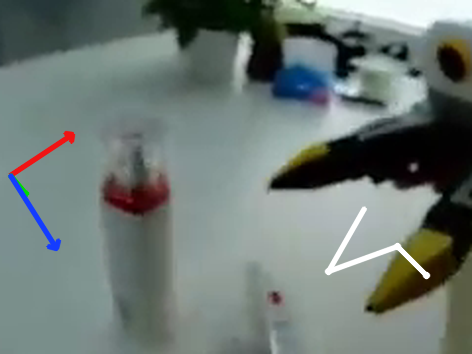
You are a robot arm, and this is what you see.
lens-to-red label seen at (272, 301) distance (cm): 32
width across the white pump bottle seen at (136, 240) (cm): 4
